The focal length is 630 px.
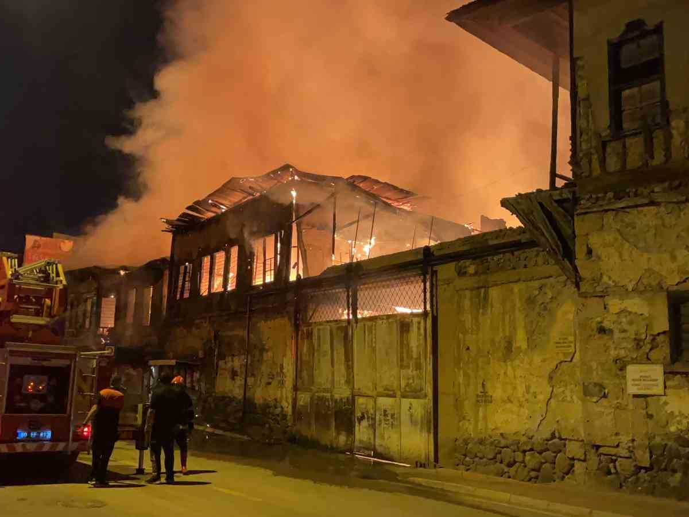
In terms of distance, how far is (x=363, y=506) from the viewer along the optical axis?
853 cm

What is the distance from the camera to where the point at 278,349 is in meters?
17.4

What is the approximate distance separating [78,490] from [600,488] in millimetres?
7884

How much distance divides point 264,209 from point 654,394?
12510mm

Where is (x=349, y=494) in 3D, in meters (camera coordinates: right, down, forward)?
(0.07, 3.56, 9.48)

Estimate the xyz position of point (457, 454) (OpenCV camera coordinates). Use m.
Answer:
(2.15, 3.77, 12.25)

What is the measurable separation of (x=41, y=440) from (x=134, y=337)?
1724 centimetres

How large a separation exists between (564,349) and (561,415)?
1100 millimetres

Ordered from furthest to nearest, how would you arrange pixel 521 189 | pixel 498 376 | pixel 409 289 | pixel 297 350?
pixel 521 189, pixel 297 350, pixel 409 289, pixel 498 376

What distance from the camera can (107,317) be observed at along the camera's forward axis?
2912cm

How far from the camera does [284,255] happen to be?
18294mm

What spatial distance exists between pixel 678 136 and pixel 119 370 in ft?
64.9

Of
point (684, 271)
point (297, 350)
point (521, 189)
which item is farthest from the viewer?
point (521, 189)

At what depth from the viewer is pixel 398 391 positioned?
45.0 ft

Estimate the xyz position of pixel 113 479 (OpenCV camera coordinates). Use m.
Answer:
(-3.73, 3.57, 9.88)

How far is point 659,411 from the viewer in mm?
9701

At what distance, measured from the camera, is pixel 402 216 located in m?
20.3

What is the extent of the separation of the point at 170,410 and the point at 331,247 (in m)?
9.98

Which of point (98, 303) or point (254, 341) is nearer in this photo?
point (254, 341)

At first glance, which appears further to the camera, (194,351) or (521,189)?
(521,189)

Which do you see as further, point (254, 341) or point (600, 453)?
point (254, 341)

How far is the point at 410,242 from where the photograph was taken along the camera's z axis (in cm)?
2147

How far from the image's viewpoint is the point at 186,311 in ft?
73.3
